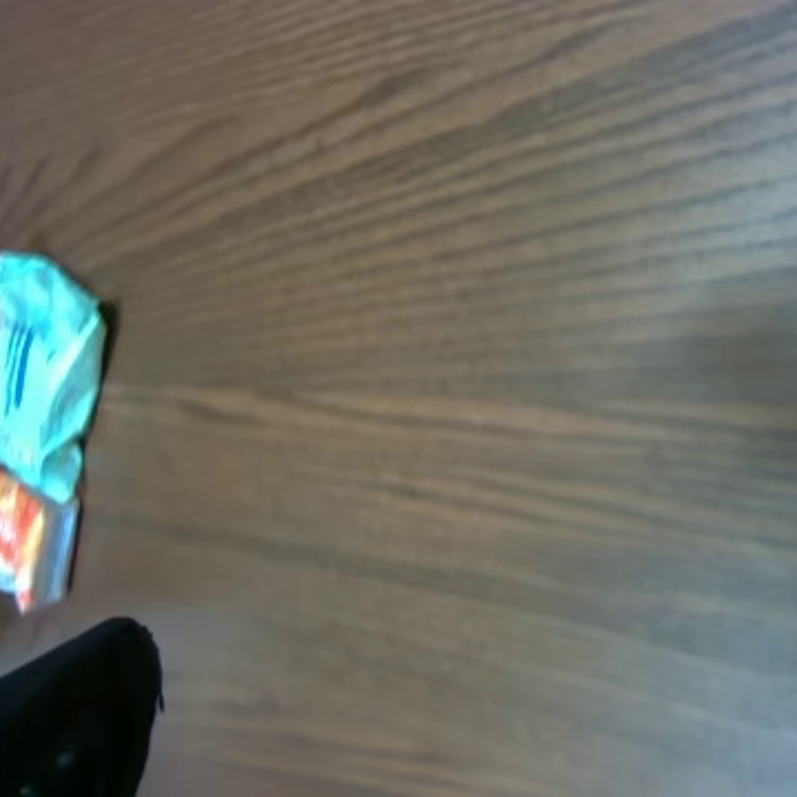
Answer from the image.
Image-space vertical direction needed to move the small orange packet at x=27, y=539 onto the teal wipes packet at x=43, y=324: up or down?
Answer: Up
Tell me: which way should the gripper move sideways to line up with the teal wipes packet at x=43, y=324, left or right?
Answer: Left
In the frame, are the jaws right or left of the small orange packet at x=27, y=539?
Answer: Right
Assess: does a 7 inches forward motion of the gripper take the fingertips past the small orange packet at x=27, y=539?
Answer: No
